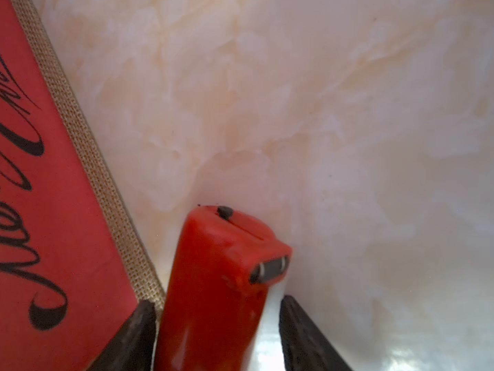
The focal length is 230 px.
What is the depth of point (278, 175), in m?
0.096
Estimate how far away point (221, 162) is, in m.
0.106
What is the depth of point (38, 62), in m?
0.144
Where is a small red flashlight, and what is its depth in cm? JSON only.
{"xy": [216, 286], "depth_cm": 7.3}
